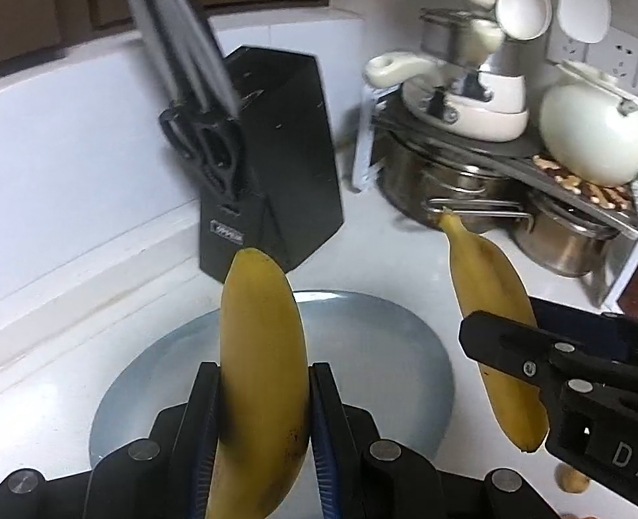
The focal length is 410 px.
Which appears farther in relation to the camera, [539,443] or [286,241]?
[286,241]

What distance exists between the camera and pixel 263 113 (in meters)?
0.297

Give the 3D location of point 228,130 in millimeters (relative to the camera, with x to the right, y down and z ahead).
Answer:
(-65, -96, 285)

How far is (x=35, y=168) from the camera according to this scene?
0.276 m

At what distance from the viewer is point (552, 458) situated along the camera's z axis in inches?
11.53

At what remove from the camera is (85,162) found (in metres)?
0.312

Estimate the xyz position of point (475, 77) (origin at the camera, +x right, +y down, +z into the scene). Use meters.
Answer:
(0.191, -0.212, 0.421)

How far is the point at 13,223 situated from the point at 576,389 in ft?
1.270

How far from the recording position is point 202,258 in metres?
0.429

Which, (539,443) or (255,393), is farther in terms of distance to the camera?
(539,443)

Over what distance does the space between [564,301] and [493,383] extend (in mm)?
399

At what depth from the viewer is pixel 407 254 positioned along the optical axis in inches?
19.63

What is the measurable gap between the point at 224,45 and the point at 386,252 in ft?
0.993

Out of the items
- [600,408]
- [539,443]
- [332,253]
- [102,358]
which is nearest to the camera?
[600,408]

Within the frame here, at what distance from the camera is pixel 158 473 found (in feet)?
0.226

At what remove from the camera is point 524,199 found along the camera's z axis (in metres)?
0.490

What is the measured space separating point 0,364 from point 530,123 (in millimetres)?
710

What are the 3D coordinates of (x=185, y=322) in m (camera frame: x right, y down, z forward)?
(-0.132, 0.063, 0.387)

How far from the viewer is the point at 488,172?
0.471m

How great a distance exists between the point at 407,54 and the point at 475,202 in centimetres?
20.5

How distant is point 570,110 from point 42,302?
24.22 inches

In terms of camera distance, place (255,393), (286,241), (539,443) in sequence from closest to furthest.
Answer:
(255,393), (539,443), (286,241)
